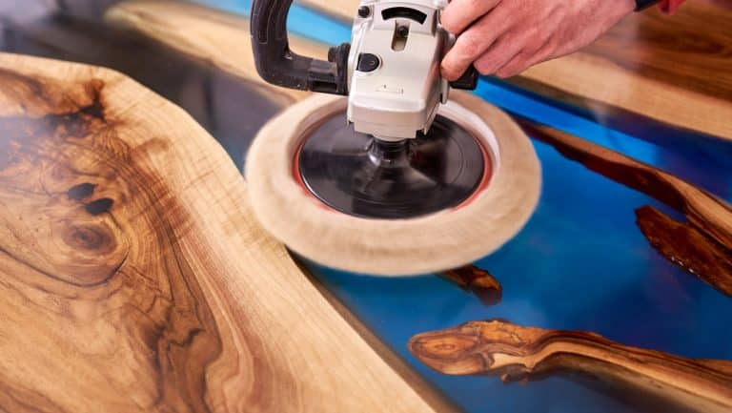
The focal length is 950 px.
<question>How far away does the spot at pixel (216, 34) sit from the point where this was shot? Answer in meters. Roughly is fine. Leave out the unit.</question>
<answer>0.89</answer>
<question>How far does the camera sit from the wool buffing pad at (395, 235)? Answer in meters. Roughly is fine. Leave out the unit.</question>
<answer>0.67</answer>
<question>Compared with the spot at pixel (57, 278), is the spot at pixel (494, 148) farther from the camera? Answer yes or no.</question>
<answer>yes</answer>
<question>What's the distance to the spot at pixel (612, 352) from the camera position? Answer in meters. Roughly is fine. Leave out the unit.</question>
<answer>0.60</answer>
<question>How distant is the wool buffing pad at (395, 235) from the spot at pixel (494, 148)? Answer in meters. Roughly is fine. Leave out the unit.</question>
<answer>0.13</answer>
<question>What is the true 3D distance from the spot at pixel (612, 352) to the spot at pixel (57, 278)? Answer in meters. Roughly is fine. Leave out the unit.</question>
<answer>0.37</answer>
